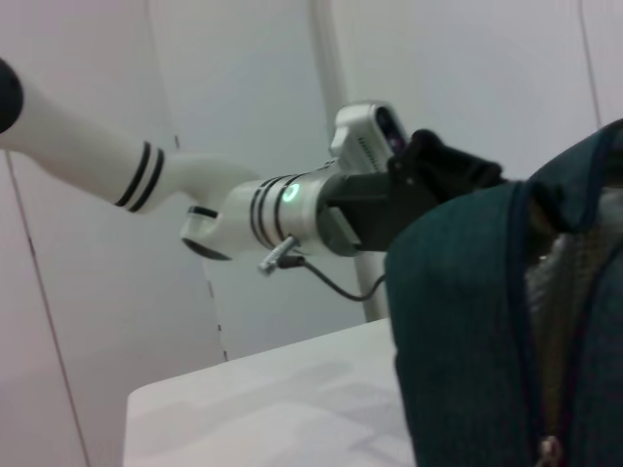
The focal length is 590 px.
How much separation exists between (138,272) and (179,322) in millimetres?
159

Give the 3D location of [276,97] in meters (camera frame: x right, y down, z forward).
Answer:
(-0.102, -0.341, 1.464)

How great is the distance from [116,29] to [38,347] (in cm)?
76.3

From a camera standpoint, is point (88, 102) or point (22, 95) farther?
point (88, 102)

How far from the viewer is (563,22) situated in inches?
28.17

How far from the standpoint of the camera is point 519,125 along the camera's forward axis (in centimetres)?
82.9

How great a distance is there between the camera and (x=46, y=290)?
1389 mm

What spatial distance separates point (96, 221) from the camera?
4.605 ft

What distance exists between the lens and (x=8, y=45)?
1327 millimetres

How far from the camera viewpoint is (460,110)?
956 mm

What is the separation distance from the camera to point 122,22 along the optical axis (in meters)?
1.378

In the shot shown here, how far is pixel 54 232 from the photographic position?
138.4cm

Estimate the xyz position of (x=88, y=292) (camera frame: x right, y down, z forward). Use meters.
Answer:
(-0.546, 0.137, 1.411)

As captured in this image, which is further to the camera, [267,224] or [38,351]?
[38,351]

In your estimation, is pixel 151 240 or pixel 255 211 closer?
pixel 255 211

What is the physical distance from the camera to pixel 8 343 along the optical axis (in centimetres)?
137.5

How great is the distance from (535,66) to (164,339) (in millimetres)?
1071

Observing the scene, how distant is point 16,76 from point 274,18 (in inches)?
45.98

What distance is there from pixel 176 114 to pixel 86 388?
27.32 inches

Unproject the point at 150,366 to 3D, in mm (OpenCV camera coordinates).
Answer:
(-414, 325, 1463)

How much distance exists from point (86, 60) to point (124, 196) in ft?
3.590
